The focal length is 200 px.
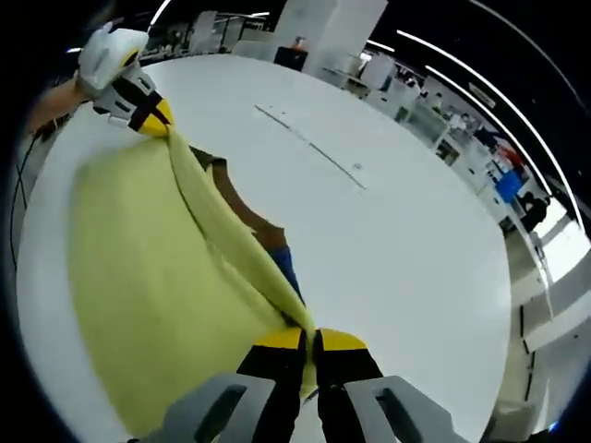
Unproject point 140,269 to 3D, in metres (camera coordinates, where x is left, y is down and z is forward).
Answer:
(0.125, 0.024, 0.108)

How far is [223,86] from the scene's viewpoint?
1.285 ft

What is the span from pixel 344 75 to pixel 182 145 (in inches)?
98.50

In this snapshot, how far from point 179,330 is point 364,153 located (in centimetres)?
37.6

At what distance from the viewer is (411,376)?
0.132 metres

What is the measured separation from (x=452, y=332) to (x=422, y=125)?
2.080 meters

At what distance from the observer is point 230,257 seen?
0.140 metres

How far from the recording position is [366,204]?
0.800ft

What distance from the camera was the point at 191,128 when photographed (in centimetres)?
23.7

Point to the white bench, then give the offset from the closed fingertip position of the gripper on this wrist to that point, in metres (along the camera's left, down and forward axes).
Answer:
(397, 231), offset (-0.107, -0.064, 0.108)

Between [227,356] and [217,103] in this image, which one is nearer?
[227,356]

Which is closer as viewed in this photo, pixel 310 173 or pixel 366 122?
pixel 310 173

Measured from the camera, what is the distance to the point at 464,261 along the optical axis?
10.14 inches

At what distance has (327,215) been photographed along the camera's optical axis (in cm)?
21.1

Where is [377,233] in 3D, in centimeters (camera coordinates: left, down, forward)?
(-8.4, -0.5, 22.0)

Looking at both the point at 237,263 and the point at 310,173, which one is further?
the point at 310,173

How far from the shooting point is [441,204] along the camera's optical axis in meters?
0.339

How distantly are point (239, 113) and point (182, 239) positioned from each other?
0.286 metres
